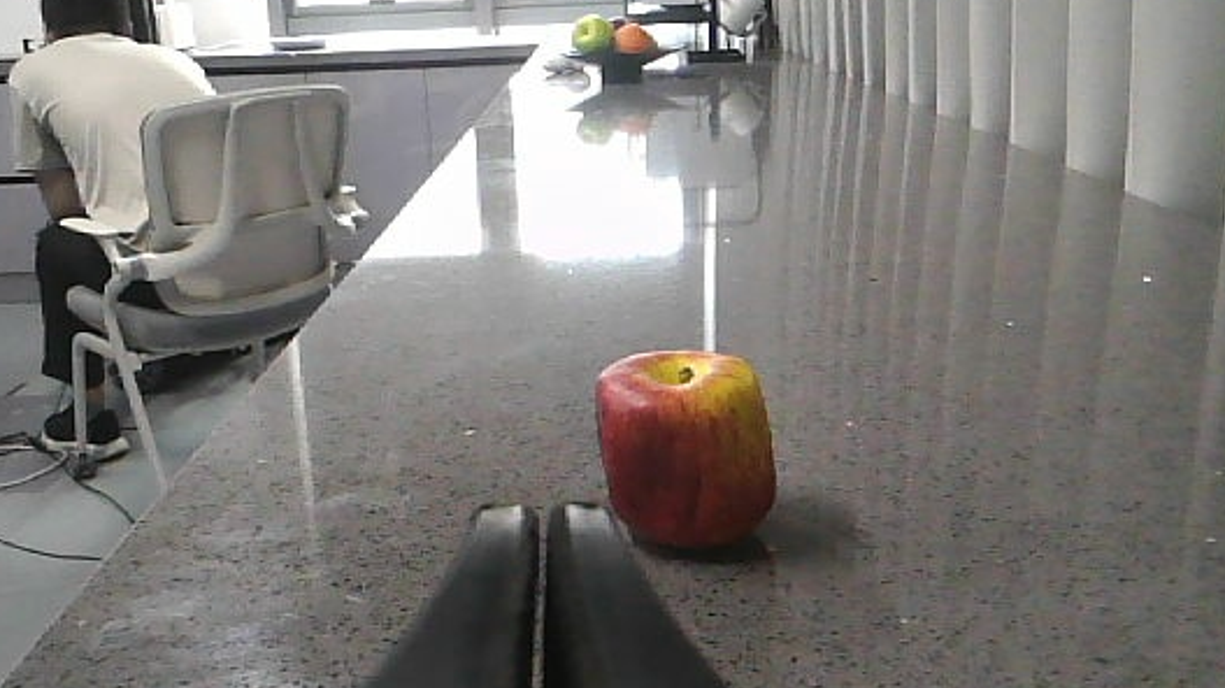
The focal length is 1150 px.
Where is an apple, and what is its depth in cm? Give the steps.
Position in the image: (689, 449)
Edges: (676, 351), (696, 550)
Apparent size = √((696 − 676)² + (550 − 351)²) = 200 px
Physical size ≈ 7.6 cm
Distance from the camera = focal length × physical size / apparent size = 1150 × 7.6 / 200 = 43.7 cm
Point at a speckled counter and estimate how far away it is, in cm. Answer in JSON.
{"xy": [1012, 547], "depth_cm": 41.8}
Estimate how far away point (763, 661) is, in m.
0.356
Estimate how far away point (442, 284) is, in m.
0.835
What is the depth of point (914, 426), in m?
0.532
